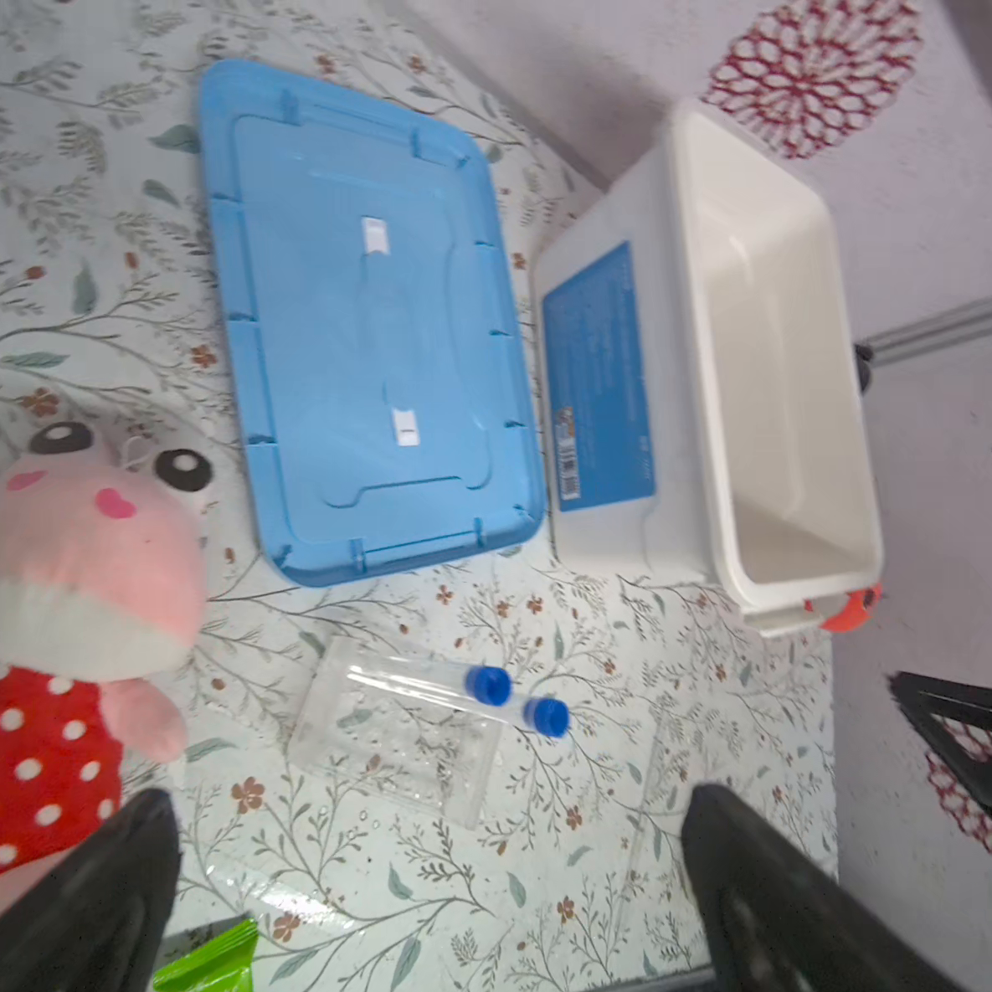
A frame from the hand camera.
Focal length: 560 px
**Question:** To slide the pink plush toward the blue lid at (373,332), which way do I push it, right or left, from the camera's view?
A) right
B) left
**Answer:** A

**Question:** If a person looks straight into the lens, is the pink plush on their right side relative to the blue lid?
A) no
B) yes
**Answer:** B

